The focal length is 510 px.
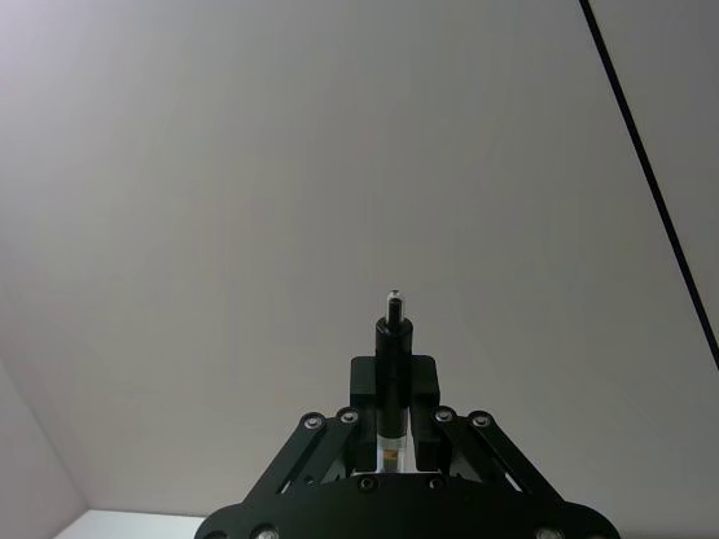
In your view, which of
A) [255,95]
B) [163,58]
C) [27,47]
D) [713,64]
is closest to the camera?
[713,64]

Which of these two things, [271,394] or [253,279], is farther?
[271,394]

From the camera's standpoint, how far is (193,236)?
19.25 inches

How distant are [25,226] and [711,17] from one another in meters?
0.718

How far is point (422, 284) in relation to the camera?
0.384 metres

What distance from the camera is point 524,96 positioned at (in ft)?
0.984

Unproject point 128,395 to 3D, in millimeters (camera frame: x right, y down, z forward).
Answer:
(-303, 166, 668)

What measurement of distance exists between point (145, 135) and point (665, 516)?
1.717 feet

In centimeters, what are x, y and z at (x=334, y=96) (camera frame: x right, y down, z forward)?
(-1.8, -12.3, 36.0)

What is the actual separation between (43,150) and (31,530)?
0.624 m

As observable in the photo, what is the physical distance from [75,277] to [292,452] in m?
0.588

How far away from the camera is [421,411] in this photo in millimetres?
154

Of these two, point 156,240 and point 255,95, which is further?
point 156,240

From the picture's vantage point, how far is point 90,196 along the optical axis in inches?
21.55

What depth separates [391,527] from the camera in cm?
10.9

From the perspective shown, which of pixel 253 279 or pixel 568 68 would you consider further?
pixel 253 279

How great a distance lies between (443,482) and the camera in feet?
0.397

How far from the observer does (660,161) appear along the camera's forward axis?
27.8cm

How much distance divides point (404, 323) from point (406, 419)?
1.30 inches

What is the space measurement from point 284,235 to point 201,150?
0.347ft

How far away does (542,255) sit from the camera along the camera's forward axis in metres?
0.331

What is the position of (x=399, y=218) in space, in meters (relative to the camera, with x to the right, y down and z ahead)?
(0.029, -0.037, 0.372)

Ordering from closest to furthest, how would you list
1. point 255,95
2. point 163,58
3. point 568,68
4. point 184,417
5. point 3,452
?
point 568,68
point 255,95
point 163,58
point 184,417
point 3,452
